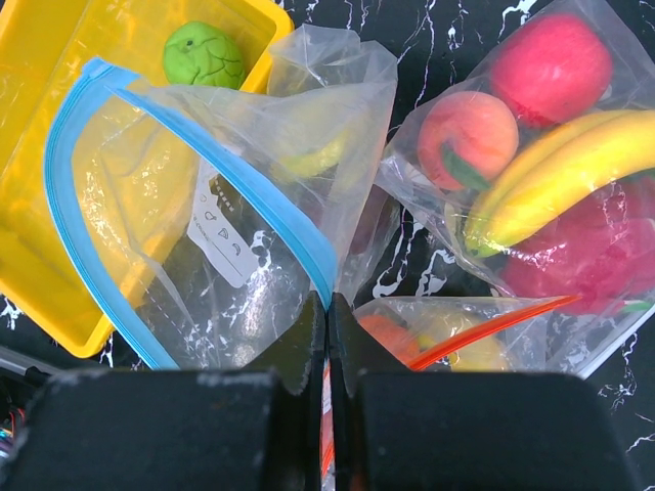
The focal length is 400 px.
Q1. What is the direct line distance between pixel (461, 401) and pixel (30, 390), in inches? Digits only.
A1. 23.4

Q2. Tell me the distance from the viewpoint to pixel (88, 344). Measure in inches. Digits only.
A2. 15.1

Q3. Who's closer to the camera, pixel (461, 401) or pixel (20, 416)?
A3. pixel (461, 401)

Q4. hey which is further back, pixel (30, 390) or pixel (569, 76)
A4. pixel (30, 390)

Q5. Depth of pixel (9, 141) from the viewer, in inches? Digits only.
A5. 17.1

